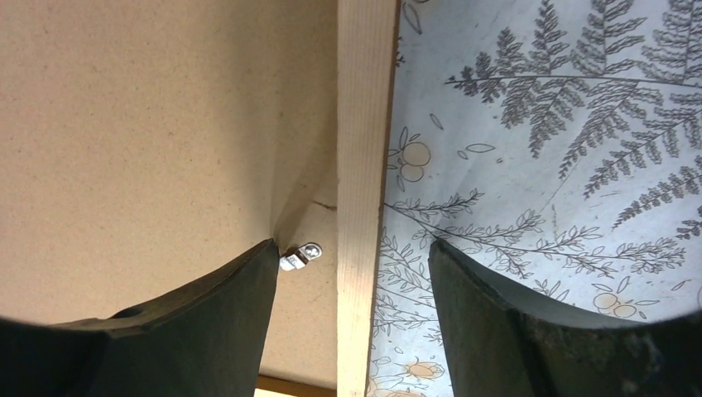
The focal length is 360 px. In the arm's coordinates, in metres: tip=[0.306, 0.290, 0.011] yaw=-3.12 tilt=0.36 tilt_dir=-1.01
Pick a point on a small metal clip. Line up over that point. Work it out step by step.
Small metal clip: pixel (298, 256)
Where the gripper would land: (352, 246)
Offset right in the picture ≈ -0.024 m
Offset up in the picture ≈ -0.010 m
Picture right, in the arm's axes = (cos(yaw), sin(yaw)) = (cos(-3.12), sin(-3.12)) = (-1.000, -0.022)
Picture up, in the arm's axes = (-sin(yaw), cos(yaw)) = (0.022, -1.000)
Move = offset right × picture right + offset up × picture up = -0.024 × (-1.000, -0.022) + (-0.010) × (0.022, -1.000) = (0.024, 0.011) m
Target = tip + move = (0.306, 0.290) + (0.024, 0.011) = (0.330, 0.301) m
Length of the move = √(0.024² + 0.011²) = 0.026 m
Already lined up (within 0.02 m)? 0.026 ≥ 0.02, so no
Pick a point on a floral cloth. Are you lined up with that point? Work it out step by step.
Floral cloth: pixel (545, 156)
Where the gripper would land: (352, 246)
Offset right in the picture ≈ 0.066 m
Offset up in the picture ≈ 0.044 m
Picture right, in the arm's axes = (cos(yaw), sin(yaw)) = (cos(-3.12), sin(-3.12)) = (-1.000, -0.022)
Picture up, in the arm's axes = (-sin(yaw), cos(yaw)) = (0.022, -1.000)
Move = offset right × picture right + offset up × picture up = 0.066 × (-1.000, -0.022) + 0.044 × (0.022, -1.000) = (-0.065, -0.045) m
Target = tip + move = (0.306, 0.290) + (-0.065, -0.045) = (0.241, 0.245) m
Length of the move = √((-0.065)² + (-0.045)²) = 0.079 m
Lined up (within 0.02 m)? 0.079 ≥ 0.02, so no
